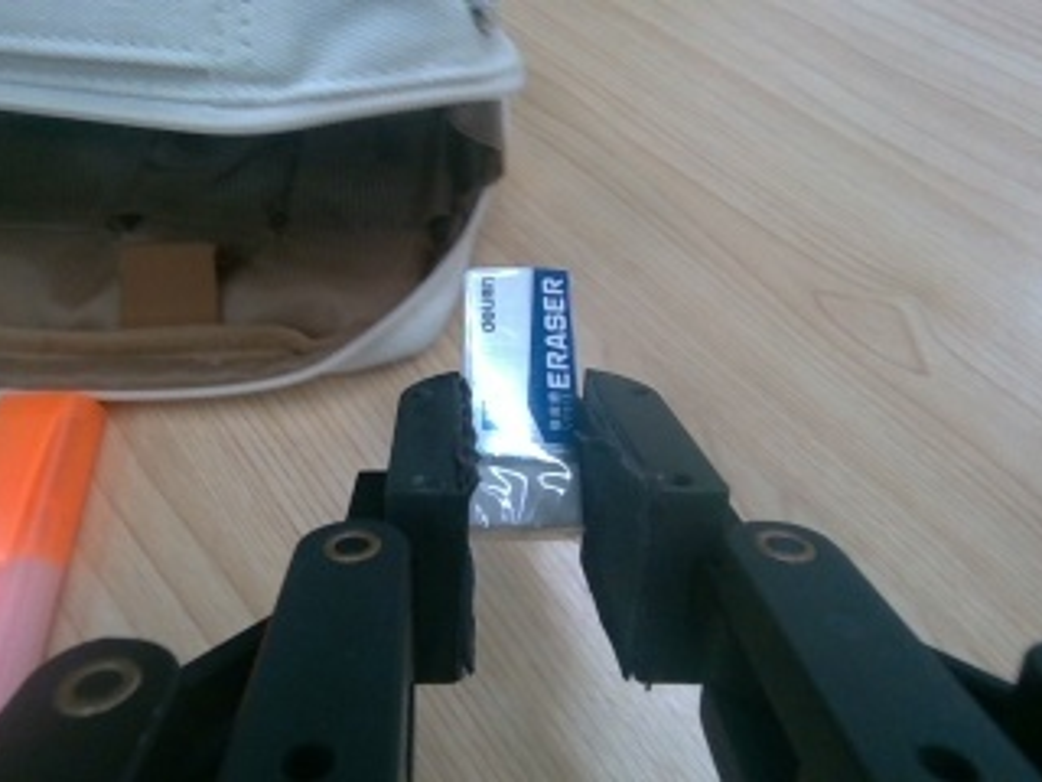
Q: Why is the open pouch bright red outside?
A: The open pouch is actually whitish outside, not bright red.
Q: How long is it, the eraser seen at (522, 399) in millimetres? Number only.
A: 35
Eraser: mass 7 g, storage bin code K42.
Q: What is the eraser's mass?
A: The eraser's mass is 7 g.
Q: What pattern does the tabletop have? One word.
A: Woodgrain
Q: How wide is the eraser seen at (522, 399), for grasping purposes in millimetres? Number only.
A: 14
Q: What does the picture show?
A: A black gripper holds a wrapped blue and white eraser above a wood-grain table, beside an open whitish pouch and an orange and pink object.
